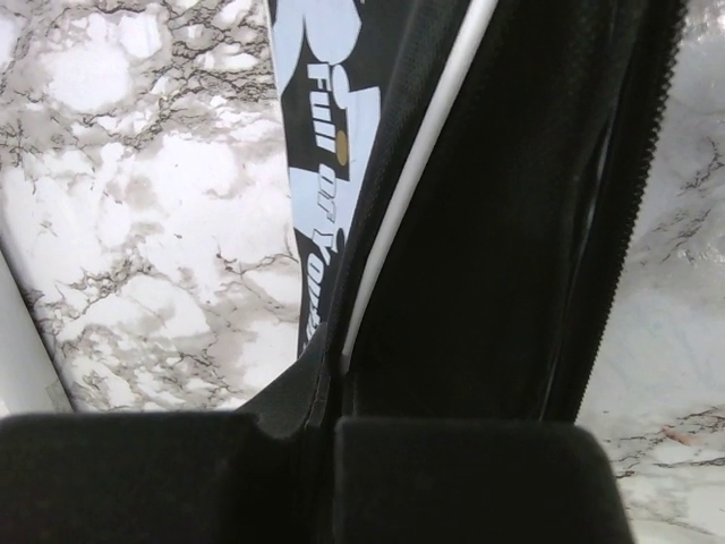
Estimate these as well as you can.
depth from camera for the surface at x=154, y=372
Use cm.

Around 33.9 cm.

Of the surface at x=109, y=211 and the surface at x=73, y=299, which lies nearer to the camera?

Should be the surface at x=109, y=211.

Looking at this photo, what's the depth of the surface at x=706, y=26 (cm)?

Estimated at 15.0 cm.

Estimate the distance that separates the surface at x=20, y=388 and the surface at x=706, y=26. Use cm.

About 48.5 cm apart.

